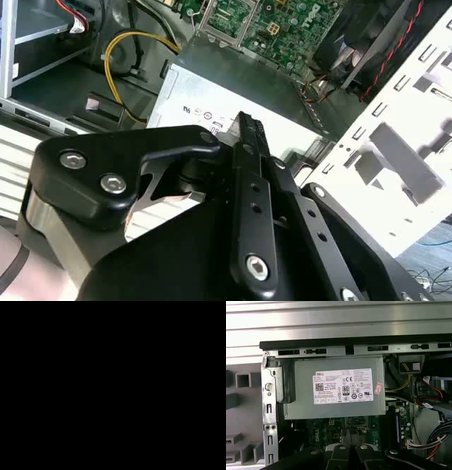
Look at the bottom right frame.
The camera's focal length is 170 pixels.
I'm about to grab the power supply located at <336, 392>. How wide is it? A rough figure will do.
8cm
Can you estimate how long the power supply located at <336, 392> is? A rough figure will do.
12cm
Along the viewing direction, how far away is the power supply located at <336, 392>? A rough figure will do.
22cm
